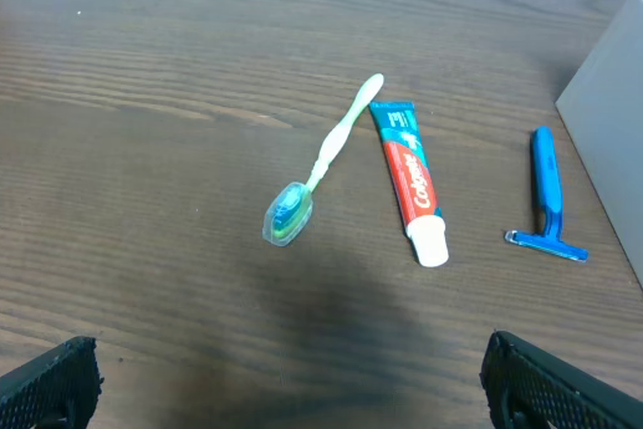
Distance from the fingertips to the blue Gillette razor at (546,243): 21.0 cm.
The lateral offset of the toothbrush at (289,212) from the gripper fingertips is 0.4 cm to the right.
For the fingertips to be even with the toothbrush at (289,212), the arm must advance 14.0 cm.
